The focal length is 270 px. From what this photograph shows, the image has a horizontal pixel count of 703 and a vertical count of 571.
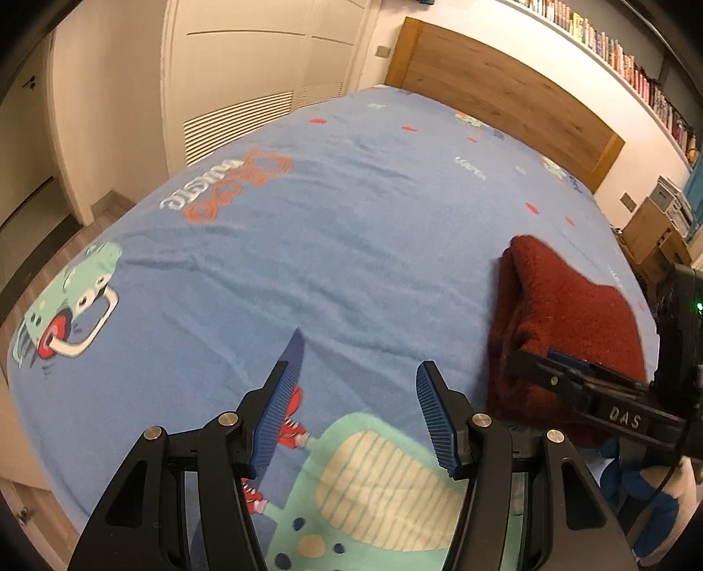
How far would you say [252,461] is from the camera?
67 mm

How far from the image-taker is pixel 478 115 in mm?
1349

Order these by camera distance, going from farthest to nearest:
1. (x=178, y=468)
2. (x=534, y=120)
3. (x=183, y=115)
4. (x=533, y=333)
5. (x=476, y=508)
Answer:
(x=534, y=120)
(x=183, y=115)
(x=533, y=333)
(x=178, y=468)
(x=476, y=508)

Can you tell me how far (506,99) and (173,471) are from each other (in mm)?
2020

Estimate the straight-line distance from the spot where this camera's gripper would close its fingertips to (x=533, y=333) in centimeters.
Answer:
20.1

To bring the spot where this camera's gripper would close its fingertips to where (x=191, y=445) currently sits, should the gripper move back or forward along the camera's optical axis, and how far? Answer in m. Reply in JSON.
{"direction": "back", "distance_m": 0.064}

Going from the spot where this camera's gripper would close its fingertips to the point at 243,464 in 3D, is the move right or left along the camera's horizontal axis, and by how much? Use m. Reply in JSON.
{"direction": "left", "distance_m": 0.032}

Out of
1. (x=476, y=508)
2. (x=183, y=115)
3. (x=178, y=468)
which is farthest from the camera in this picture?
(x=183, y=115)

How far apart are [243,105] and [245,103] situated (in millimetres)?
13

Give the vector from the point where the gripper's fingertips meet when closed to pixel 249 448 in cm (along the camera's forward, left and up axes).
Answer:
(-6.0, 3.2, -1.1)

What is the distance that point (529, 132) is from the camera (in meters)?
1.271

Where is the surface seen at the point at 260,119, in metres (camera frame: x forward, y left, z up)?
(0.880, 0.378, 0.720)

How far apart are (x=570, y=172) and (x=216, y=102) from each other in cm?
207.1

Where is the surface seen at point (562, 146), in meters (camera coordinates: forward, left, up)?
(1.216, -1.392, 1.015)

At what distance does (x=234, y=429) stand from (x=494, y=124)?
6.487 feet

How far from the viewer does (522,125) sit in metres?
1.263

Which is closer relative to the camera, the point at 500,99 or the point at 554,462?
the point at 554,462

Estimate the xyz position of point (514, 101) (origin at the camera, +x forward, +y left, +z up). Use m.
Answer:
(1.173, -1.023, 1.257)

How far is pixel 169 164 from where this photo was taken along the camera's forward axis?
739mm

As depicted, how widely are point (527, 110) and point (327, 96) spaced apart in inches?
49.87

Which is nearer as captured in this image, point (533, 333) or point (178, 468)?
point (178, 468)

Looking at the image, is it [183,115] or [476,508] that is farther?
[183,115]

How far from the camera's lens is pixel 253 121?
853 mm

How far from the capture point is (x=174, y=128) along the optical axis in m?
0.622

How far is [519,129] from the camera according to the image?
1.292m

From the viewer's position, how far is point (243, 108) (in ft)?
2.496

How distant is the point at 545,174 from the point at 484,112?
68.2 cm
